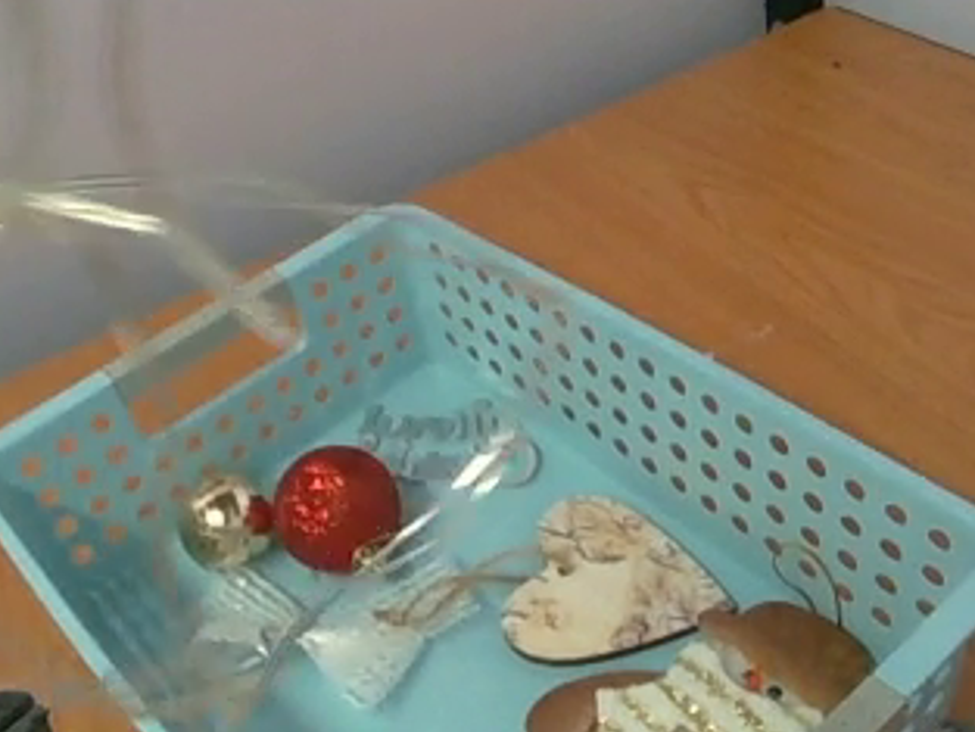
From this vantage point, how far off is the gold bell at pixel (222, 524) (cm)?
46.5 cm
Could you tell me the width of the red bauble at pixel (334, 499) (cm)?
4.9 cm
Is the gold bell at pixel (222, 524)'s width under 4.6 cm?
Yes
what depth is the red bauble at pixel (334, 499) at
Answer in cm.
44.9 cm
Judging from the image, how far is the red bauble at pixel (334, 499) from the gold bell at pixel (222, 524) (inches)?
1.9 in
